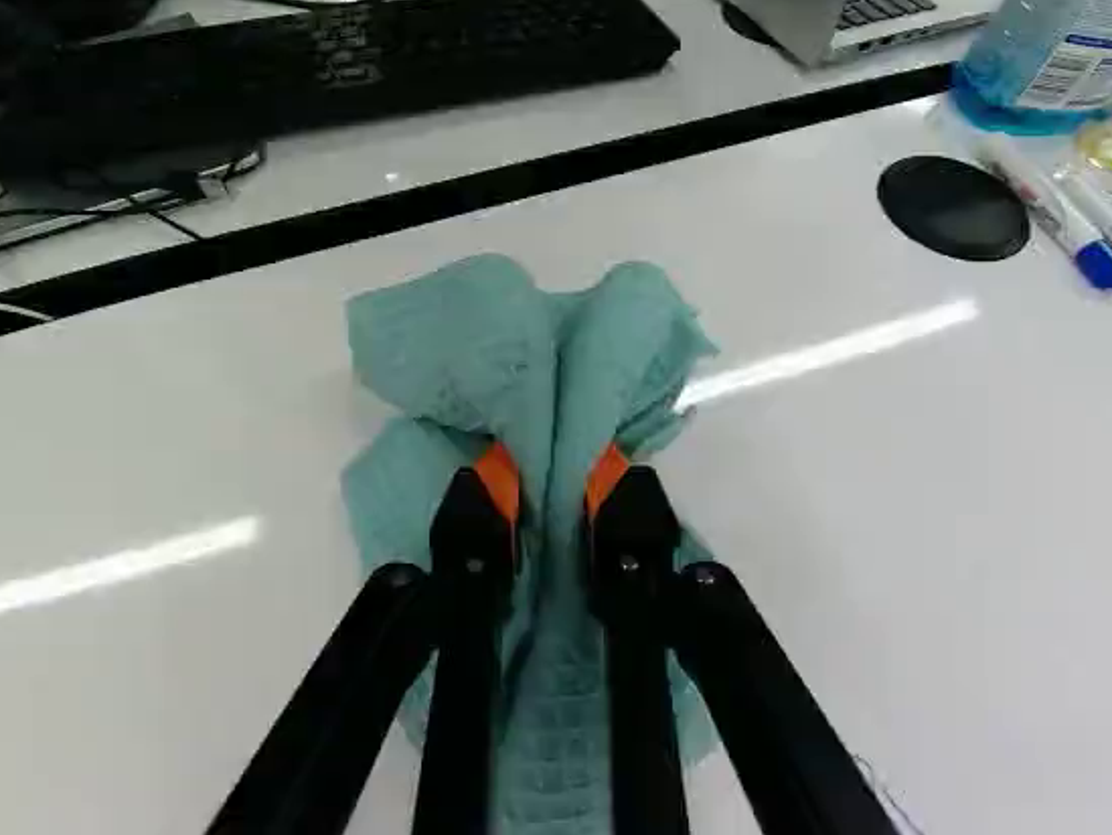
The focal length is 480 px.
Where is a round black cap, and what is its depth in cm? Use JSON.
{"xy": [955, 207], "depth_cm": 29.6}
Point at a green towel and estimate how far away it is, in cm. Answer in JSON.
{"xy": [462, 349], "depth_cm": 17.8}
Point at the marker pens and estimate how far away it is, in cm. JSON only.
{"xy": [1068, 234], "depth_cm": 27.6}
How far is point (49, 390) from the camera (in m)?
0.239
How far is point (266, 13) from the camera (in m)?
0.394
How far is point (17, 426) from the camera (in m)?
0.230
